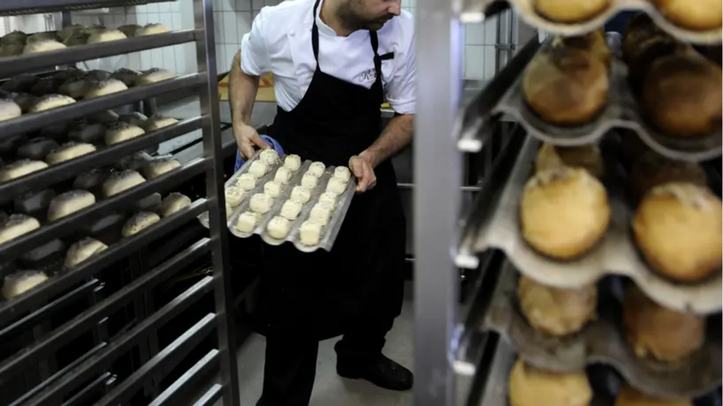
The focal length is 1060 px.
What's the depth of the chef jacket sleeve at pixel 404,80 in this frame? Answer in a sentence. The chef jacket sleeve at pixel 404,80 has a depth from the camera of 3.47 metres.
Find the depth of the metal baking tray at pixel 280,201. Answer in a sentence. In camera coordinates, the metal baking tray at pixel 280,201 has a depth of 3.20 metres.
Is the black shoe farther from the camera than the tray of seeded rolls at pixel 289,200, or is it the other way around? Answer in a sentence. Out of the black shoe and the tray of seeded rolls at pixel 289,200, the one further from the camera is the black shoe.
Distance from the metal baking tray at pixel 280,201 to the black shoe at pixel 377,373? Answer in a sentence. The distance of the black shoe at pixel 377,373 from the metal baking tray at pixel 280,201 is about 0.86 metres.
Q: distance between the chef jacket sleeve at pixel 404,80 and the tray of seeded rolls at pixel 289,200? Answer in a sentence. The straight-line distance between the chef jacket sleeve at pixel 404,80 and the tray of seeded rolls at pixel 289,200 is 0.61 metres.
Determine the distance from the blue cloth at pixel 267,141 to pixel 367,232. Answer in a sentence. A straight line from the blue cloth at pixel 267,141 to pixel 367,232 would be 0.44 metres long.
